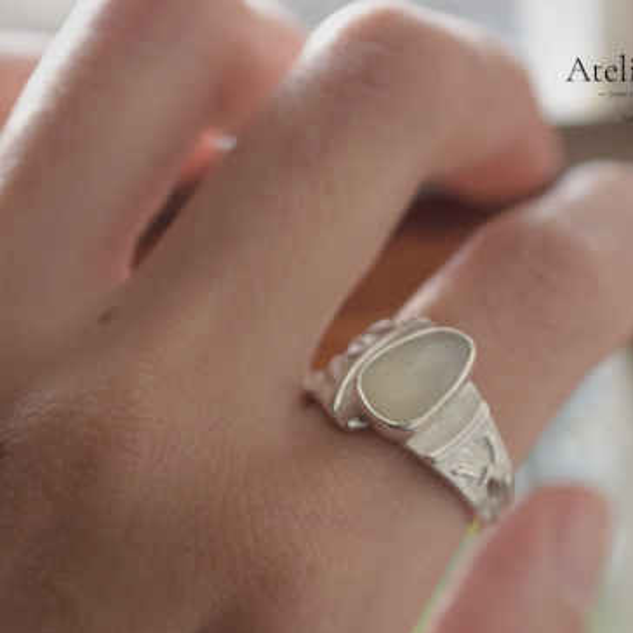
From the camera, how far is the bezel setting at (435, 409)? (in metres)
0.112 m

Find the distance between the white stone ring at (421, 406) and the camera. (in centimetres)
11.2 cm

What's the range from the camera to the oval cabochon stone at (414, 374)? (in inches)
4.5 in

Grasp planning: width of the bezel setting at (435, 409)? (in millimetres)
8 mm

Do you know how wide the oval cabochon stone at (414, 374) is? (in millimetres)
7 mm

